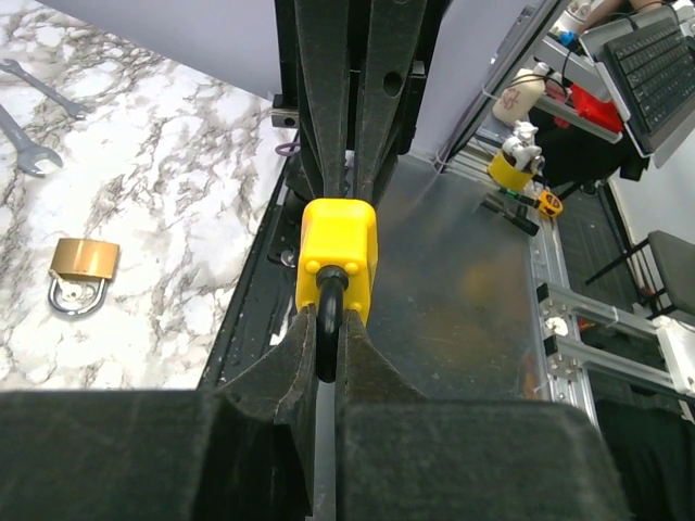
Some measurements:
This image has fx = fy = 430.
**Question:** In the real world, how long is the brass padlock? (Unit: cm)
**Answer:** 9.2

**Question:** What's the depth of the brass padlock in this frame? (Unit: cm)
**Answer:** 50.4

